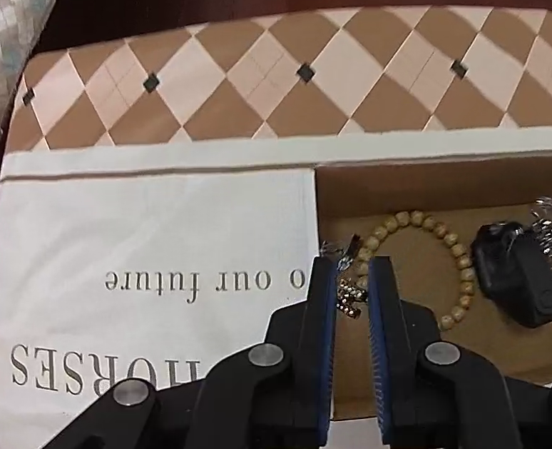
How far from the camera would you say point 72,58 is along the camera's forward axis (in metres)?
0.333

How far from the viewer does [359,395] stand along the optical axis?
243 millimetres

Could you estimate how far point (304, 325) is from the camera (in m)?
0.096

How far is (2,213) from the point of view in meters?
0.296

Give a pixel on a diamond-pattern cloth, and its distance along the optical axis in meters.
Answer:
(346, 68), 0.310 meters

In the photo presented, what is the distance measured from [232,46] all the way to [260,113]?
0.224 ft

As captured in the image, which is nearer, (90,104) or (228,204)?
(228,204)

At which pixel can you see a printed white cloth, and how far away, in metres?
(146, 240), 0.282 metres

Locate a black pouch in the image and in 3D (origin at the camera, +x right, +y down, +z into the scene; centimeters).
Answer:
(517,277), at (12.9, 3.3, 21.2)

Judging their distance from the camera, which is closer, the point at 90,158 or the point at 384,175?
the point at 384,175

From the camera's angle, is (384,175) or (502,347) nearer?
(384,175)

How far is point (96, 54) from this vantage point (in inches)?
13.01

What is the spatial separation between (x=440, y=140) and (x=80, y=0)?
3.509 feet

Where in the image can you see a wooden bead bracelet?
(435,240)

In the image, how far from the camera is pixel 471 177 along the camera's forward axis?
0.740 ft

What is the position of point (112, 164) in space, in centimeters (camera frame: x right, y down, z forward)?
(-11.9, -3.9, 30.0)

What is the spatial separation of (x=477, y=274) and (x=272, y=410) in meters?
0.216

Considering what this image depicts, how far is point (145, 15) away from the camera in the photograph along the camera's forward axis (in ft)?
3.042

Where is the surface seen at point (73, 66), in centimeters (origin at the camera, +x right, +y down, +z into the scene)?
(-17.8, -12.6, 33.0)

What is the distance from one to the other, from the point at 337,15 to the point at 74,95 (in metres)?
0.228

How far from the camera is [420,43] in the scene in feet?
1.026
